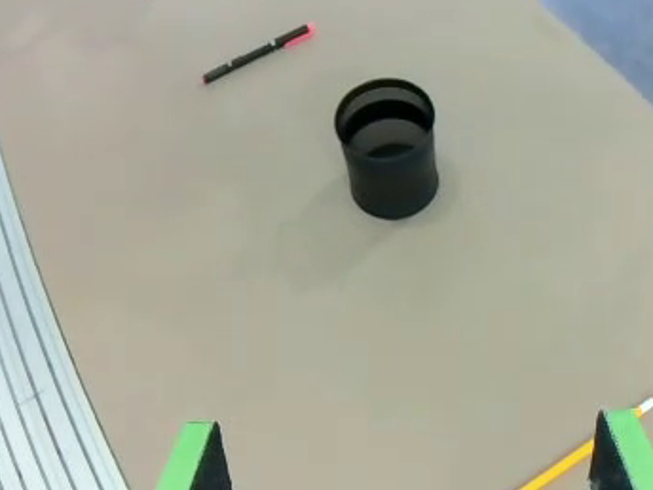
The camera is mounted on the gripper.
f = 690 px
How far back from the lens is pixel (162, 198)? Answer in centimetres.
About 67.5 cm
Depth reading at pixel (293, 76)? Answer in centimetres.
About 71.5 cm
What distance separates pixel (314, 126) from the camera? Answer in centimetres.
About 68.0 cm
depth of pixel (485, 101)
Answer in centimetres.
About 65.8 cm
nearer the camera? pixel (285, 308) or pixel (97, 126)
Pixel (285, 308)
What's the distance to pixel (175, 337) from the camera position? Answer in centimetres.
About 60.5 cm
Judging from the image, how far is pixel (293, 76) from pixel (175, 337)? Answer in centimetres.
About 29.8 cm
